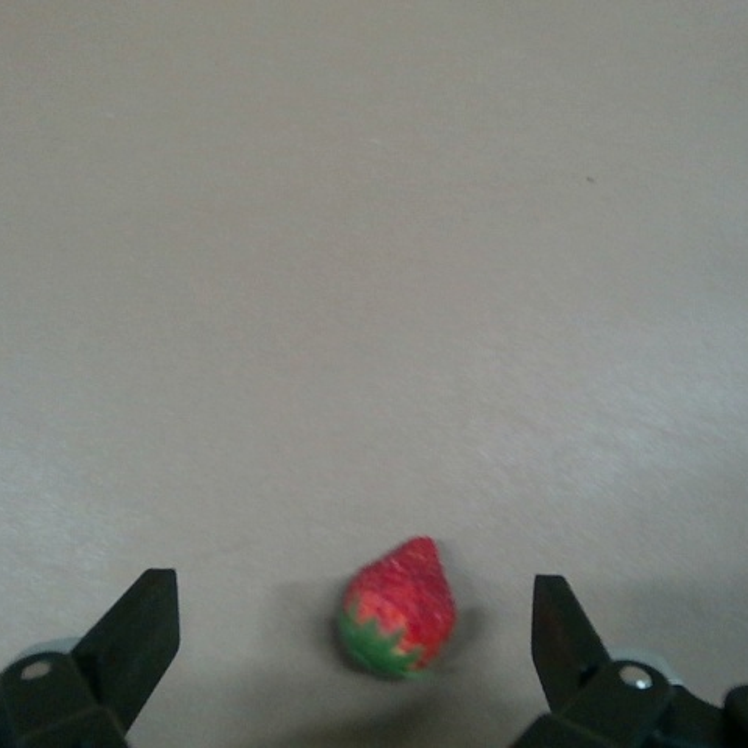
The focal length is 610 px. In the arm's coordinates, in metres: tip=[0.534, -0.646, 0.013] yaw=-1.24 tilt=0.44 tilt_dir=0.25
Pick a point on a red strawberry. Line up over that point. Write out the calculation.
Red strawberry: at (398, 608)
Where the gripper would land: (356, 609)
Error right in the picture ≈ 0.011 m
Error up in the picture ≈ 0.001 m
Picture right, in the arm's axes = (cos(yaw), sin(yaw)) = (cos(-1.24), sin(-1.24)) = (0.325, -0.946)
Picture up, in the arm's axes = (-sin(yaw), cos(yaw)) = (0.946, 0.325)
Move = error right * picture right + error up * picture up = 0.011 * (0.325, -0.946) + 0.001 * (0.946, 0.325) = (0.005, -0.010) m
New position = tip + move = (0.534, -0.646) + (0.005, -0.010) = (0.539, -0.656) m
Distance to move = sqrt(0.005^2 + (-0.010)^2) = 0.011 m
Lined up to begin with (within 0.02 m)? 0.011 < 0.02, so yes
